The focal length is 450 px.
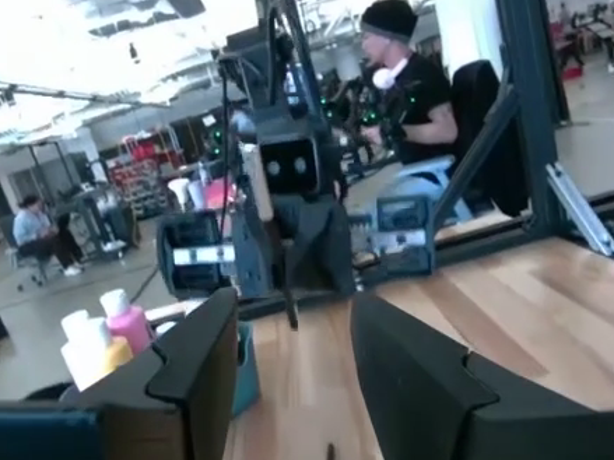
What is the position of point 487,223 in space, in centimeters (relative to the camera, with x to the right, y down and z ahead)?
(31.2, -1.2, 83.0)

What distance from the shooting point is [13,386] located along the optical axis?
2.855m

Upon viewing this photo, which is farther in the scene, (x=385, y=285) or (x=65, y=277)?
(x=65, y=277)

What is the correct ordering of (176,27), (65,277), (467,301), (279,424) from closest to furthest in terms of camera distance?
1. (279,424)
2. (467,301)
3. (176,27)
4. (65,277)

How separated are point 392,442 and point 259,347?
1.881 ft

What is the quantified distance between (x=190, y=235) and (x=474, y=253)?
0.552m

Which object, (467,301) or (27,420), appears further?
(467,301)

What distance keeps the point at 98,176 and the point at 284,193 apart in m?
5.274

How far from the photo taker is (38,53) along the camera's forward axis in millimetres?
4369

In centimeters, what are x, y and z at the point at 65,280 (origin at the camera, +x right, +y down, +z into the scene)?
(-280.3, 58.3, 494.9)

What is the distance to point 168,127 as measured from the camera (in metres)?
5.015

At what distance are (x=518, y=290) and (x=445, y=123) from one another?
1.355 m

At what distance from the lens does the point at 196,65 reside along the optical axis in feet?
15.727

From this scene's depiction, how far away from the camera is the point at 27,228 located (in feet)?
15.493

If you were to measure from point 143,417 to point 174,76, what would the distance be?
5.239 meters

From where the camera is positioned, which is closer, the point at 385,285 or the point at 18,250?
the point at 385,285

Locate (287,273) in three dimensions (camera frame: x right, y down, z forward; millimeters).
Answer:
(-11, 23, 236)

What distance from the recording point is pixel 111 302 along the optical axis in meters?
0.474

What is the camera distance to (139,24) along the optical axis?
14.670 feet

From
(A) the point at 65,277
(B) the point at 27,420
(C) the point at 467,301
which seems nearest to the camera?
(B) the point at 27,420

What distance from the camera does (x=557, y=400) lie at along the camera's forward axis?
0.064 meters

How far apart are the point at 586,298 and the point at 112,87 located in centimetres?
508.2

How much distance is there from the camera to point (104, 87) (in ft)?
15.409
